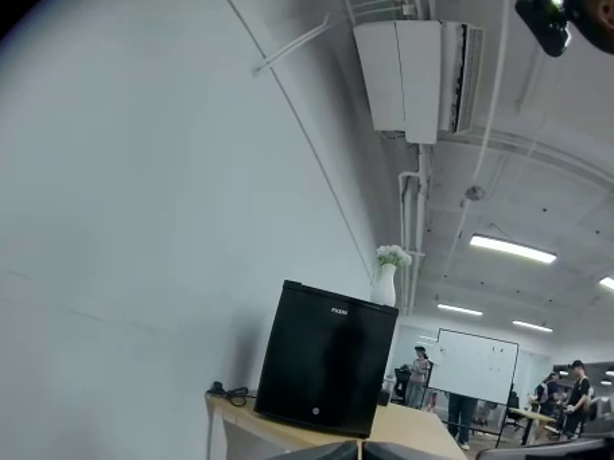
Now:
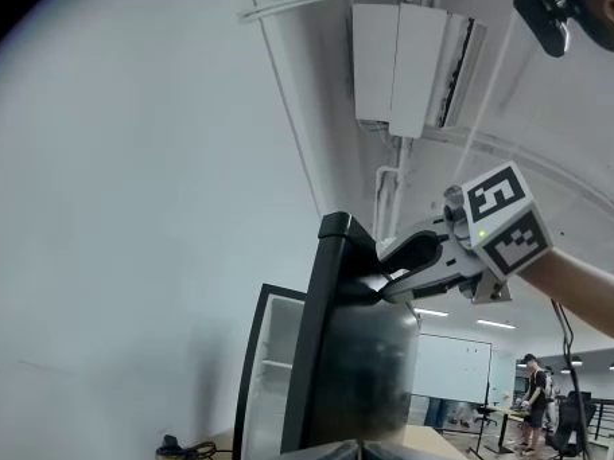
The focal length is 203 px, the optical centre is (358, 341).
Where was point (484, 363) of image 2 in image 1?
[509, 364]
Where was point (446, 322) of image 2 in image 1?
[480, 321]
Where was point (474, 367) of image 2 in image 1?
[499, 367]
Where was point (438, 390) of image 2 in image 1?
[458, 387]
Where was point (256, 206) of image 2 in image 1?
[287, 221]
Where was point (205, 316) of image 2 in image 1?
[249, 303]
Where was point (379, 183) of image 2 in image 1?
[402, 187]
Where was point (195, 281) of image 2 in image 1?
[243, 279]
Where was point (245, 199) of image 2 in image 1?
[278, 217]
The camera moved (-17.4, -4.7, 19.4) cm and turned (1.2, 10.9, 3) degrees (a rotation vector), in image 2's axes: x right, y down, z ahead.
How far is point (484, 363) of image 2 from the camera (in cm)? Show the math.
In image 1: (509, 364)
Lens distortion: too large to triangulate
Depth by eye ≈ 275.2 cm
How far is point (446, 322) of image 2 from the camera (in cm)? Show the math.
In image 1: (480, 321)
Lens distortion: too large to triangulate
Depth by eye ≈ 498.9 cm
